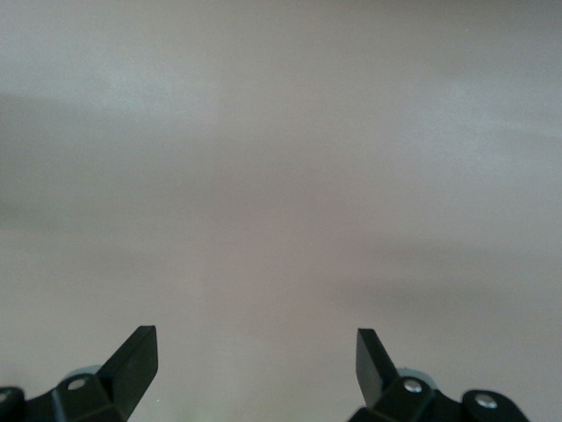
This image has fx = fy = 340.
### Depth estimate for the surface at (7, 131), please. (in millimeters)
545 millimeters

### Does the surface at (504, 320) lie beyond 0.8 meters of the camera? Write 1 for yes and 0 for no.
0

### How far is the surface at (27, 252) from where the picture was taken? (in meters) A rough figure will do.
0.58 meters

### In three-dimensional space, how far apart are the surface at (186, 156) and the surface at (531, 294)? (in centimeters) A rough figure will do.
63 centimeters

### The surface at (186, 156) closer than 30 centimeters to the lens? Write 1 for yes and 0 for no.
0

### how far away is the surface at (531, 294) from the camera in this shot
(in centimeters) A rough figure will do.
58 centimeters

